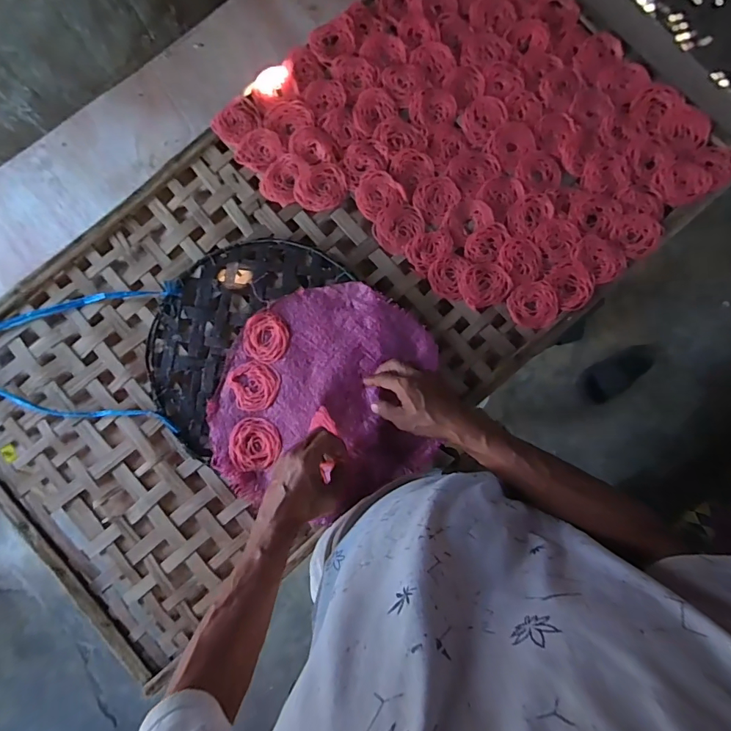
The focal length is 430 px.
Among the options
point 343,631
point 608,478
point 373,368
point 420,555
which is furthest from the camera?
point 608,478

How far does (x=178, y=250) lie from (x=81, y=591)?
1.703ft

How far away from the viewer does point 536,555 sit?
35.2 cm

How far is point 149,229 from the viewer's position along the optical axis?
675 millimetres

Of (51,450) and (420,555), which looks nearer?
(420,555)

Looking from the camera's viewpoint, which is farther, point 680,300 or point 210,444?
point 680,300

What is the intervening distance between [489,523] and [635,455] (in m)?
1.044

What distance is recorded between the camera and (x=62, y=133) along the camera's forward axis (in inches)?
27.60

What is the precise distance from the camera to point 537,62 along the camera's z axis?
669 millimetres

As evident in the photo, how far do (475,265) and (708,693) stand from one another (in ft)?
1.784

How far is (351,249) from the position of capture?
0.666 m

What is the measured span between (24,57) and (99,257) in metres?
0.635

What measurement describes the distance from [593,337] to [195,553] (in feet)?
3.972

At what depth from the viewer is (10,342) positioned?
0.653m

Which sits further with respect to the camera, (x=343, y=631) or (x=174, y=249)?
(x=174, y=249)

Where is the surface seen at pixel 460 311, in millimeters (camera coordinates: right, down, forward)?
(143, -81, 651)

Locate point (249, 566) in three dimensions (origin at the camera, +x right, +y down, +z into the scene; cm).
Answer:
(-12.6, 21.9, 47.3)

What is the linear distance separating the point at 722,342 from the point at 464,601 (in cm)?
141.3

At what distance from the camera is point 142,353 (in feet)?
2.161

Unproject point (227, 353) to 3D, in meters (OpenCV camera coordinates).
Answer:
(-0.208, -0.019, 0.657)

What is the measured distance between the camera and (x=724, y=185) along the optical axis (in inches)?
24.53

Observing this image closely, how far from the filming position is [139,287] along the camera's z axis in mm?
668

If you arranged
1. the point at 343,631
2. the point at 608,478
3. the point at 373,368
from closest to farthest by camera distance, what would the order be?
the point at 343,631, the point at 373,368, the point at 608,478
